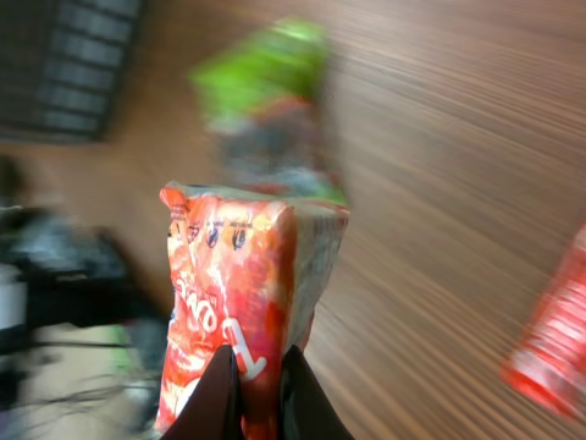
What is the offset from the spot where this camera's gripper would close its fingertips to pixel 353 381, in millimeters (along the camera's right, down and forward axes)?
(59, 103, 247)

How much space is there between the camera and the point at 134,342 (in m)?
0.478

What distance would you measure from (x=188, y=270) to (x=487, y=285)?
24.4cm

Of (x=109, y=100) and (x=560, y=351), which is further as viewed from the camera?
(x=109, y=100)

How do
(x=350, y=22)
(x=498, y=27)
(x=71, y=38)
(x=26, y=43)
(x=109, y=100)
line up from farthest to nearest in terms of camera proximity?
(x=109, y=100)
(x=71, y=38)
(x=26, y=43)
(x=350, y=22)
(x=498, y=27)

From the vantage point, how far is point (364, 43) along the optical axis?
359 mm

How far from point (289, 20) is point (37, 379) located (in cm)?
253.3

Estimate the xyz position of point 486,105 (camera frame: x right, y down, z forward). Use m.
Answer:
(0.139, -0.082, 0.296)

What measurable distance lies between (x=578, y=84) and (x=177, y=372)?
29.3cm

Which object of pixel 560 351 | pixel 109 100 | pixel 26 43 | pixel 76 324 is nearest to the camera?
pixel 560 351

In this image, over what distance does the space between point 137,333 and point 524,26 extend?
0.486 metres

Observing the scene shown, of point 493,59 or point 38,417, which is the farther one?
point 38,417

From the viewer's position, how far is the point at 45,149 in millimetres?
792

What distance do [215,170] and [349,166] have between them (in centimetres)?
18.0

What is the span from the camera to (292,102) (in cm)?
36.3

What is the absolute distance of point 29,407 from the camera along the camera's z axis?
7.128ft

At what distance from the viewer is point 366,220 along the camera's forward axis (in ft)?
1.133

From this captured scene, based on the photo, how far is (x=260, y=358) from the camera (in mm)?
86

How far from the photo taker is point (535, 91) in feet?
0.914

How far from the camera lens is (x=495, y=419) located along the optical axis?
0.278 m

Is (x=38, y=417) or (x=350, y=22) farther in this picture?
(x=38, y=417)

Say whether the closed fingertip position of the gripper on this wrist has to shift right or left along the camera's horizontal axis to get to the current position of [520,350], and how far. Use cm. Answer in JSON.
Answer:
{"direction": "right", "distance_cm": 15.7}

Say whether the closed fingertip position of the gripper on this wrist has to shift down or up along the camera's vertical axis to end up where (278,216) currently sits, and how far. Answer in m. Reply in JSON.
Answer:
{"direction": "up", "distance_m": 0.035}

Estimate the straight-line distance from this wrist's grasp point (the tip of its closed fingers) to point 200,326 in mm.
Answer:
20

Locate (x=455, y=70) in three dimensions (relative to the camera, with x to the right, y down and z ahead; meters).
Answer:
(0.123, -0.114, 0.311)

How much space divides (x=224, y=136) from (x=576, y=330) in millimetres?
349

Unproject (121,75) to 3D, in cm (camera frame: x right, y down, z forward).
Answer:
(-25.6, -21.6, 56.9)
